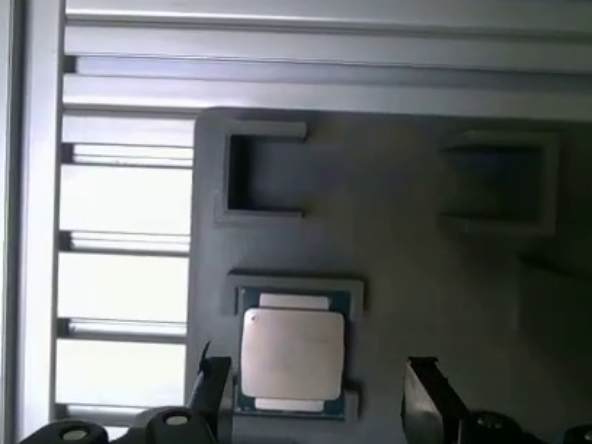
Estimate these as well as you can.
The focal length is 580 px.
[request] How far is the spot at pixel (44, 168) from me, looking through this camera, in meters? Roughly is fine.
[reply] 0.25 m.
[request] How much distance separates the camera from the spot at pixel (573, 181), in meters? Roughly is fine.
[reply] 0.25 m.
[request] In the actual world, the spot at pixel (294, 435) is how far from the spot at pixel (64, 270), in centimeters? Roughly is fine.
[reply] 13 cm.
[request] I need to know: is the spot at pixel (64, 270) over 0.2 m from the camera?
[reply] Yes.
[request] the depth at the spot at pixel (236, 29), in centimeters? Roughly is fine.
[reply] 25 cm.
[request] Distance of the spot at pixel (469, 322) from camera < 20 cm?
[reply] No.
